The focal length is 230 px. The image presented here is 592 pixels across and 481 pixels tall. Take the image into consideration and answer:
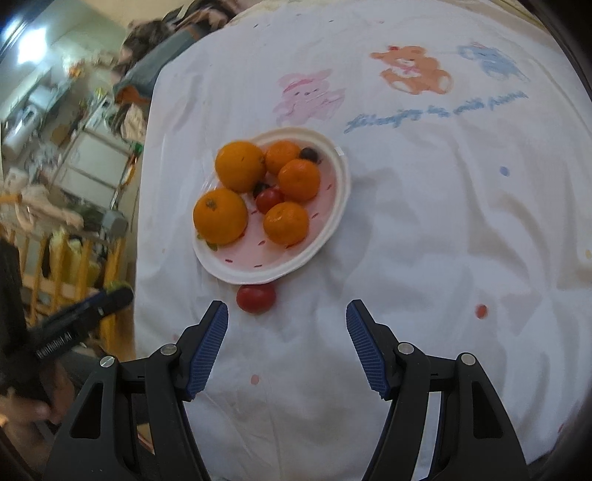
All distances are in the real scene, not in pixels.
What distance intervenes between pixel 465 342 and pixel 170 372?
0.18 metres

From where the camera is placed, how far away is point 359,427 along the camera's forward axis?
0.13 metres

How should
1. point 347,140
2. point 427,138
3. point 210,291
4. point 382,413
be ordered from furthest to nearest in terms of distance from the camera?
1. point 210,291
2. point 347,140
3. point 427,138
4. point 382,413

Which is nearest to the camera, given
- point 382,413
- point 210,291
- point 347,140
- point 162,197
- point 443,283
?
point 382,413

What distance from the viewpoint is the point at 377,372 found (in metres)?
0.07

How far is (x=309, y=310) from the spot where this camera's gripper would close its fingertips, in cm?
7.1

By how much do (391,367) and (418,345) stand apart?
9.9 centimetres

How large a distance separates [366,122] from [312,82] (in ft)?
0.47

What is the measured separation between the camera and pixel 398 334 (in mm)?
150

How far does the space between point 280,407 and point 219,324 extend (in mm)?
123

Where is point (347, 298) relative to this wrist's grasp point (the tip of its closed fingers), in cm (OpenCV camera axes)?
(4.9, 0.6, 5.2)

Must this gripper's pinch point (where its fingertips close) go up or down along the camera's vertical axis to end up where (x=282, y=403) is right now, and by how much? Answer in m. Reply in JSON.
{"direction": "down", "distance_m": 0.100}

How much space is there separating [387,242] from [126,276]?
171.1 centimetres

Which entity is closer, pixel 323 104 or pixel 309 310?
pixel 309 310

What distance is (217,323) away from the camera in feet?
0.33

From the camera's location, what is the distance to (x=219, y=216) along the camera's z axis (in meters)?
0.23

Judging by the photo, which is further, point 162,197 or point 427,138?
point 162,197

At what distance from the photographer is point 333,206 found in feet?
0.68

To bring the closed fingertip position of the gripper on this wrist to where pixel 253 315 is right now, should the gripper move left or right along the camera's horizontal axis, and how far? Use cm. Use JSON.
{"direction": "left", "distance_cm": 3.4}

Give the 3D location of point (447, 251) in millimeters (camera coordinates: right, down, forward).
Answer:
(129, 4, 151)

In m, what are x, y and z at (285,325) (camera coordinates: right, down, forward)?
(-0.002, 0.072, 0.201)

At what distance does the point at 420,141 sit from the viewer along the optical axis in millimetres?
185

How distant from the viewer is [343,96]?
248 millimetres

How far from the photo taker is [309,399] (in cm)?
15.7

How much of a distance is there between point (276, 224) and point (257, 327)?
0.10 meters

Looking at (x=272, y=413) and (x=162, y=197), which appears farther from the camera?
(x=162, y=197)

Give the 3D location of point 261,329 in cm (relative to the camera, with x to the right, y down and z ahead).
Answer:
(-2.5, 8.0, 21.0)
